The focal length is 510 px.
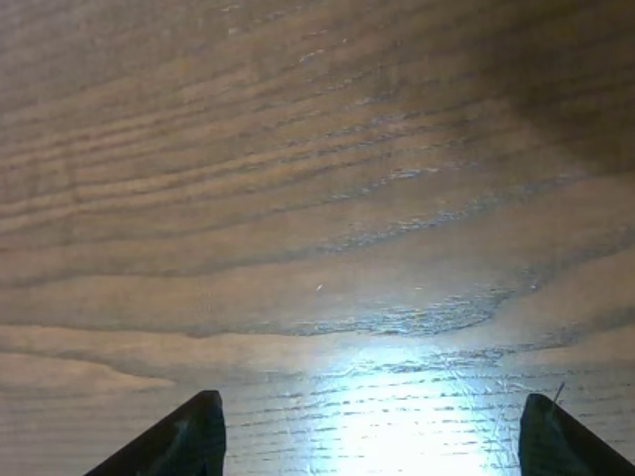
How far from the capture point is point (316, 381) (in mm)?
198

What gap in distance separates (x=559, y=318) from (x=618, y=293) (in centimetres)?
2.0

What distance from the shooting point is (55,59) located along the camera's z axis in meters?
0.224

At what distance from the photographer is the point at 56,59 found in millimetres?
224

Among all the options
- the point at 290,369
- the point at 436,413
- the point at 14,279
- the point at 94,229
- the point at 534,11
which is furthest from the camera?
the point at 14,279

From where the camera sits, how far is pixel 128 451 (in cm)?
7.3

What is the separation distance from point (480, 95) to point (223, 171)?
0.328 ft

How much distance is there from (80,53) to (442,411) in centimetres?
20.3

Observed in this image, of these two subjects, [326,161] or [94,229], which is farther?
[94,229]

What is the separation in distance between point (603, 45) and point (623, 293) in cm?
7.8

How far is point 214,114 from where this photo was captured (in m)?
0.199

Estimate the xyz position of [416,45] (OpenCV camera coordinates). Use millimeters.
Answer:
(33, -64, 167)

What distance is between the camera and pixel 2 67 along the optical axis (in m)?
0.236

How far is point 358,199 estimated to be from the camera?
0.182 m

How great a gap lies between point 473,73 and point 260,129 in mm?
80

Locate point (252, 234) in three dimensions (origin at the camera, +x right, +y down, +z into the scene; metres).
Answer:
(-0.024, -0.001, 0.200)

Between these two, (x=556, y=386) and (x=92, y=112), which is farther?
(x=92, y=112)

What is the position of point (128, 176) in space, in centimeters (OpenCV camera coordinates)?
(-7.7, -2.5, 21.8)

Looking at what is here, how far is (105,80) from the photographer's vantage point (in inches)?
8.52

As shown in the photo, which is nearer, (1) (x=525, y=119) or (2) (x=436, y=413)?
(1) (x=525, y=119)

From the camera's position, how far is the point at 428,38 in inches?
6.51

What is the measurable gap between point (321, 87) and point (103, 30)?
9.7 centimetres

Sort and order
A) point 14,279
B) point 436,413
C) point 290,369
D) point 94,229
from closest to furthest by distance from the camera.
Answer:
point 436,413, point 290,369, point 94,229, point 14,279
